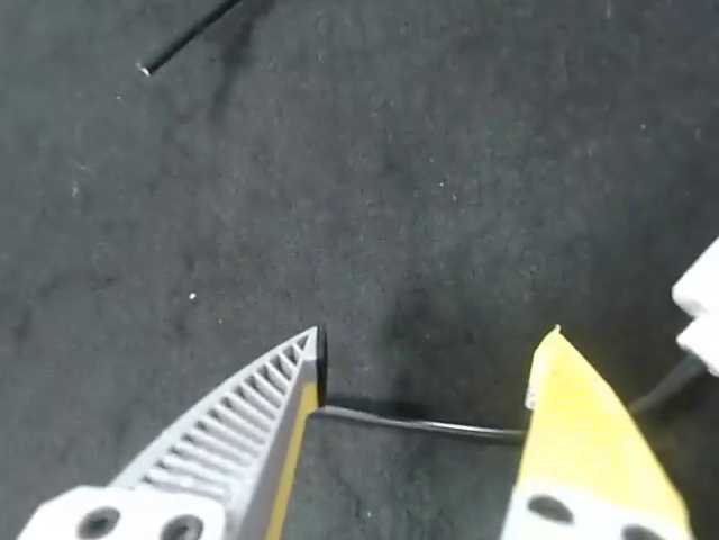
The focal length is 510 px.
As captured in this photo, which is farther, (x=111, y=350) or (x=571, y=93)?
(x=111, y=350)

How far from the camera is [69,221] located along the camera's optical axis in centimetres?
18.5

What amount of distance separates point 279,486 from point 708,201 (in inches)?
4.65

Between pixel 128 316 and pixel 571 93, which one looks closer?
pixel 571 93

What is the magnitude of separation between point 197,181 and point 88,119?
5.4 centimetres

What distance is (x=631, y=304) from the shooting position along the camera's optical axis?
0.13 m

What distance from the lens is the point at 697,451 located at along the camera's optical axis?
0.390ft

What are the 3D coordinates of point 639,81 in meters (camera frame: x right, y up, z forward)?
(0.075, 0.047, 0.132)

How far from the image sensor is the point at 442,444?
0.447ft

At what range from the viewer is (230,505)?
0.249ft

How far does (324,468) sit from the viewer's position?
14.5cm

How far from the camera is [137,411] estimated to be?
16.7 centimetres

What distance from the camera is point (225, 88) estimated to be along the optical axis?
17.0 centimetres

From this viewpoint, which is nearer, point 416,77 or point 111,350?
point 416,77

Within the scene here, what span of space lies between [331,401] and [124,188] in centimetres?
10.3

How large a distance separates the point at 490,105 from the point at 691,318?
0.07 meters

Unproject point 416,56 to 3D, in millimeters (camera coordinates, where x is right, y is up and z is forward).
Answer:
(20, 61, 150)
